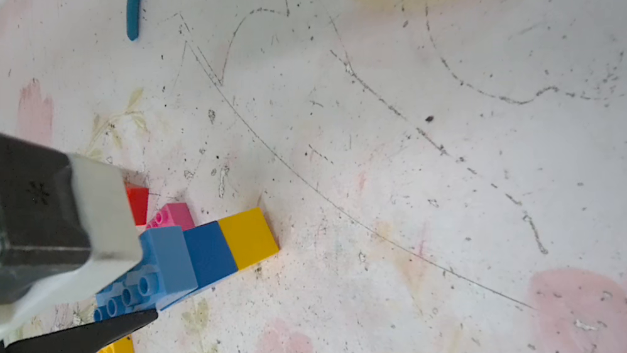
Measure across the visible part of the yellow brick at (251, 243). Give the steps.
True size ≈ 3.1 cm
Edges: (239, 214), (259, 261)
Size in the image = √((259 - 239)² + (261 - 214)²) = 51 px
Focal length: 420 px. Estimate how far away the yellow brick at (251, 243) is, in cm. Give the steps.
Distance = focal length · true size / size in the image = 420 · 3.1 / 51 = 25.5 cm
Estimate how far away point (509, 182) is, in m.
0.195
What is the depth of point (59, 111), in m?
0.484
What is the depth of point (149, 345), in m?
0.380
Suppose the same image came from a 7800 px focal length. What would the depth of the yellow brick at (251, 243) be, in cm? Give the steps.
Distance = focal length · true size / size in the image = 7800 · 3.1 / 51 = 474.1 cm
